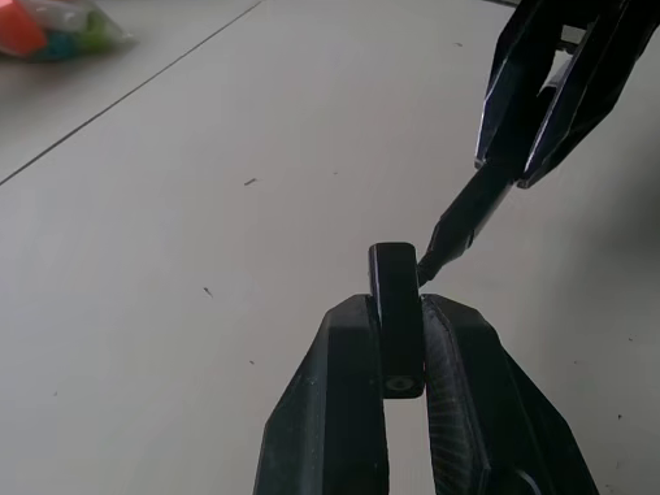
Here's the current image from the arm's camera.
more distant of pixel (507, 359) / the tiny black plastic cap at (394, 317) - the tiny black plastic cap at (394, 317)
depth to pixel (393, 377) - 8.9 cm
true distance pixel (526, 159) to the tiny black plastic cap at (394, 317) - 7.1 cm
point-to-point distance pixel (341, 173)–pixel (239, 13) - 22.0 cm
